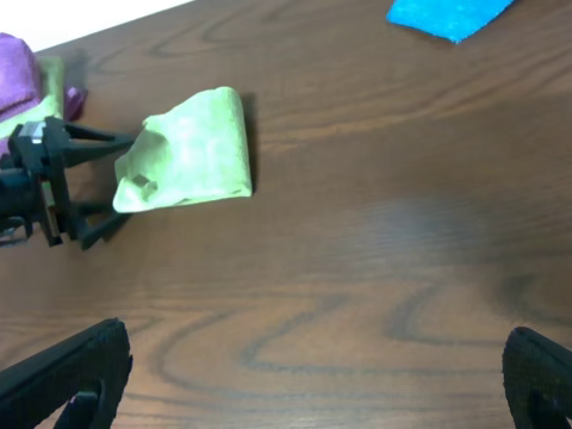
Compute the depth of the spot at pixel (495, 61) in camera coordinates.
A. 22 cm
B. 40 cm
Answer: B.
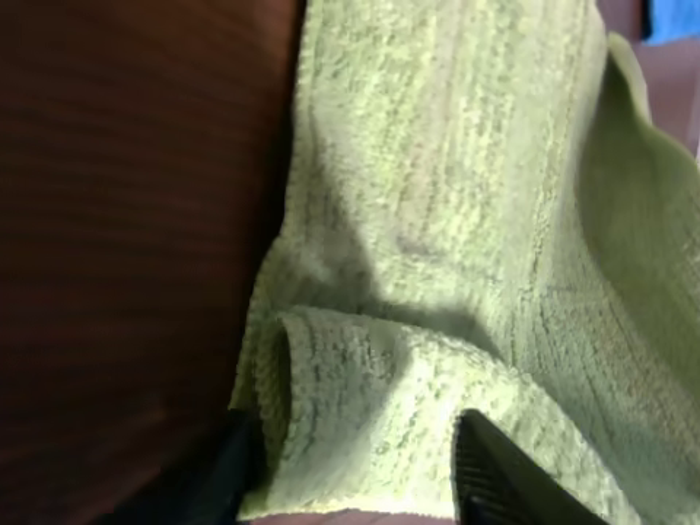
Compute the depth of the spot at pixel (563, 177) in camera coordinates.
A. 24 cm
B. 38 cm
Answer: A.
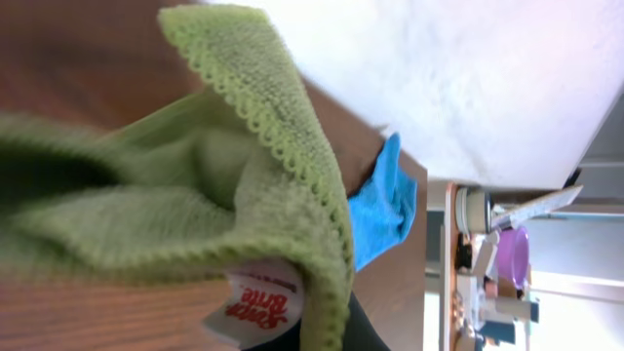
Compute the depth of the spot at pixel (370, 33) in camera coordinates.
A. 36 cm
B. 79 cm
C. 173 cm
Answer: A.
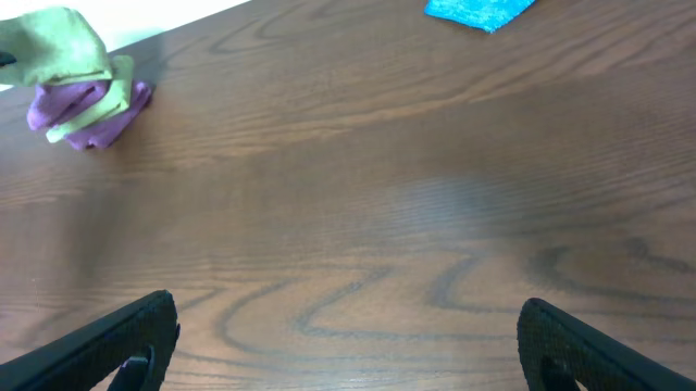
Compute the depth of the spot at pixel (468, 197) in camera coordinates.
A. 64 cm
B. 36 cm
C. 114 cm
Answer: B.
